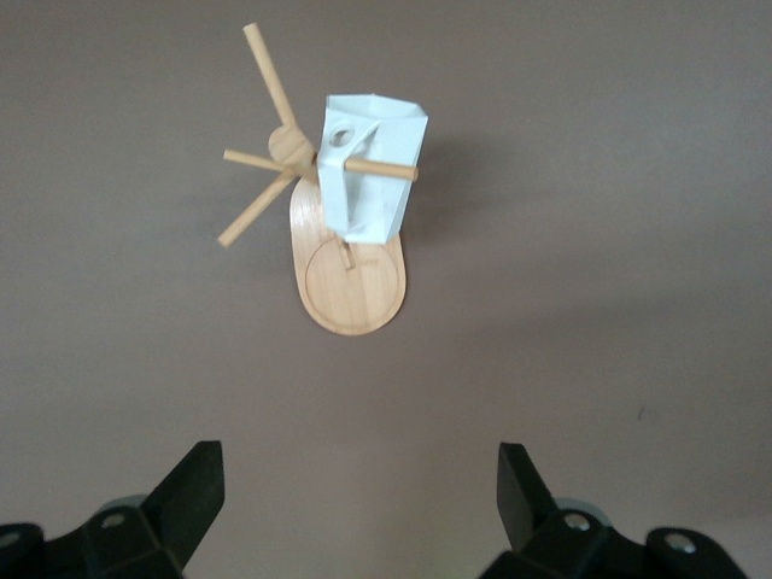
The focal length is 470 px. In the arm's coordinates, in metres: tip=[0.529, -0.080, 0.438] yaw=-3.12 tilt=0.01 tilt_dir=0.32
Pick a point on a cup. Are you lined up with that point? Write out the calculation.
Cup: at (368, 124)
Where the gripper would land: (386, 312)
Offset right in the picture ≈ -0.004 m
Offset up in the picture ≈ 0.168 m
Picture right, in the arm's axes = (cos(yaw), sin(yaw)) = (cos(-3.12), sin(-3.12)) = (-1.000, -0.022)
Picture up, in the arm's axes = (-sin(yaw), cos(yaw)) = (0.022, -1.000)
Move = offset right × picture right + offset up × picture up = -0.004 × (-1.000, -0.022) + 0.168 × (0.022, -1.000) = (0.008, -0.168) m
Goal = tip + move = (0.529, -0.080) + (0.008, -0.168) = (0.537, -0.248) m
Distance to move = √(0.008² + (-0.168)²) = 0.168 m
Lined up (within 0.02 m)? 0.168 ≥ 0.02, so no
